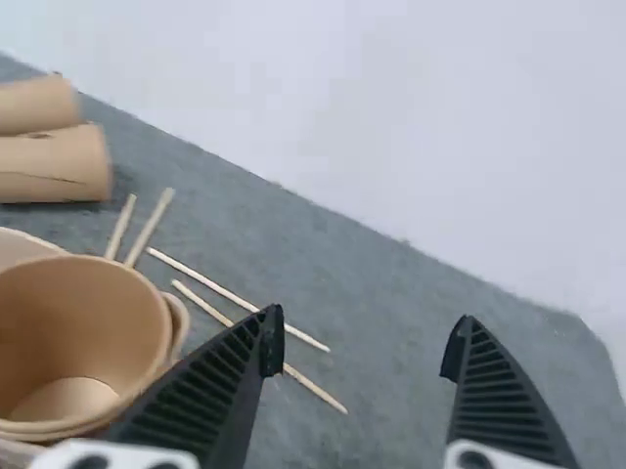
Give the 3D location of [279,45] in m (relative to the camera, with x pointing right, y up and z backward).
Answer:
(-0.032, 0.209, -0.492)

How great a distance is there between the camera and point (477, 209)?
0.556m

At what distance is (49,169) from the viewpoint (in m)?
0.384

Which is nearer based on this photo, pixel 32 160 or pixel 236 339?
pixel 236 339

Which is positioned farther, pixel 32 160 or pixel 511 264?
pixel 511 264

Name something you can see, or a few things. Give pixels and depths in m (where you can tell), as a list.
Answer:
- nested cup (73,337)
- pale wall (391,108): 0.505 m

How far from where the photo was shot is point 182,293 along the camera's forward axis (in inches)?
15.48

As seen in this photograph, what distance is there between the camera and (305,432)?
1.116 feet

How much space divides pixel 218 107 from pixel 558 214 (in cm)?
43.4

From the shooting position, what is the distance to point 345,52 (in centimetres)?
48.1

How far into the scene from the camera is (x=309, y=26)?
47.4 cm

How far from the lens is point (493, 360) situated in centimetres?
10.2

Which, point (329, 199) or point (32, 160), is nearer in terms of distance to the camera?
point (32, 160)

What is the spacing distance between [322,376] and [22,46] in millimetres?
529

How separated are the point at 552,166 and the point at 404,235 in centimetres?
19.1

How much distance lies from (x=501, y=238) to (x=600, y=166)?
136 mm

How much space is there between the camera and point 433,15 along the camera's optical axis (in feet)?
1.457

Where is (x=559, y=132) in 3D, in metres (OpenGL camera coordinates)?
(0.273, 0.111, -0.485)
